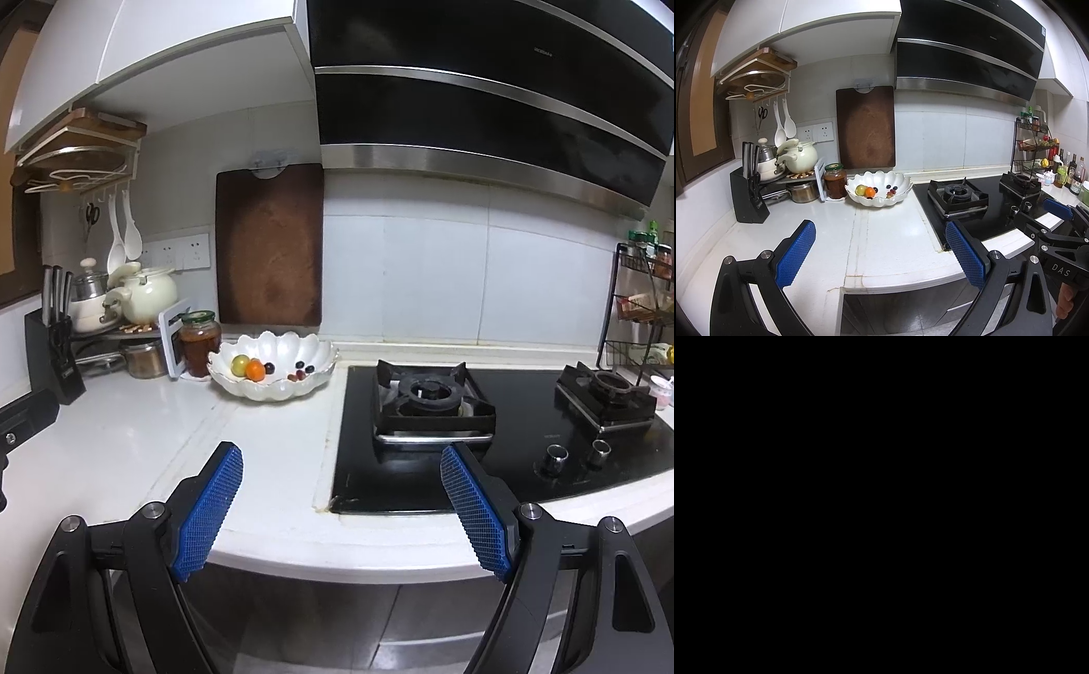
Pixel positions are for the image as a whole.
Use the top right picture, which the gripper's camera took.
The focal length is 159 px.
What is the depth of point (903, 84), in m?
0.585
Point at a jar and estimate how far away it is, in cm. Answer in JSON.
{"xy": [835, 180], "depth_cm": 65.6}
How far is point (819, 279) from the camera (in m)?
0.306
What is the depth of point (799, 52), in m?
0.428
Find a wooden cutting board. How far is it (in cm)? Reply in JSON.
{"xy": [866, 128], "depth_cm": 71.5}
